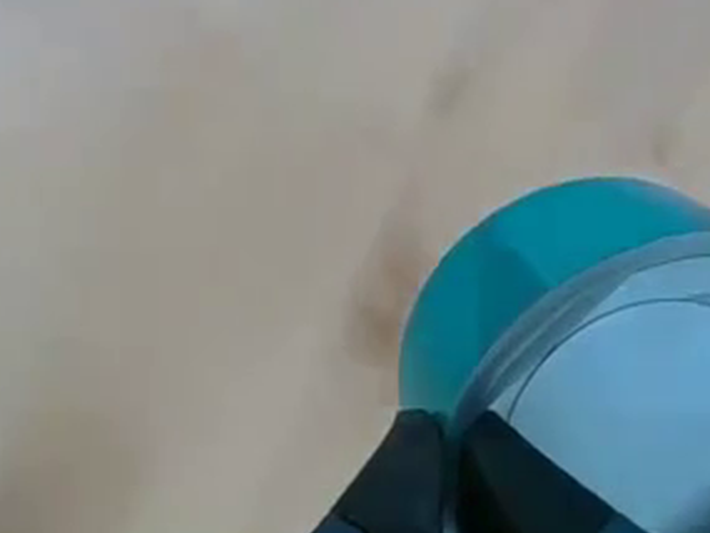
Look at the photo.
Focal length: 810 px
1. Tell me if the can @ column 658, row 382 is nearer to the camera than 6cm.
no
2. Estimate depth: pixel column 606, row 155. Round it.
about 31cm
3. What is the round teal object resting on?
A light wooden surface
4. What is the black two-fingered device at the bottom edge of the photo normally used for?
Gripping and holding objects
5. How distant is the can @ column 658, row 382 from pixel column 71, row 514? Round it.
about 25cm
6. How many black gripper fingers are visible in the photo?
There are two black gripper fingers visible.
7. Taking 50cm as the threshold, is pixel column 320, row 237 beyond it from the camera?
no
